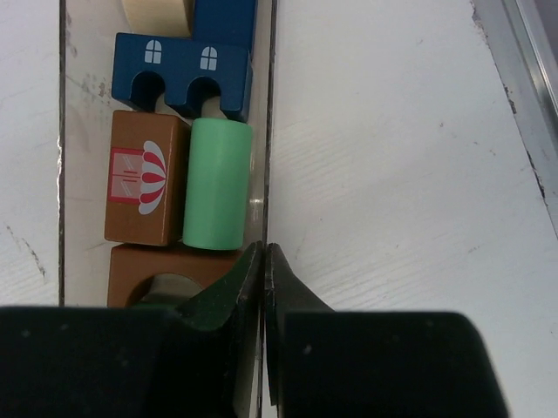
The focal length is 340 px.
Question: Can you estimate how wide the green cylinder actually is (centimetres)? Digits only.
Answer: 2.8

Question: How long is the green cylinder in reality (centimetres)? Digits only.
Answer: 5.9

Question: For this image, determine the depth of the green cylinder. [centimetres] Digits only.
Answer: 15.4

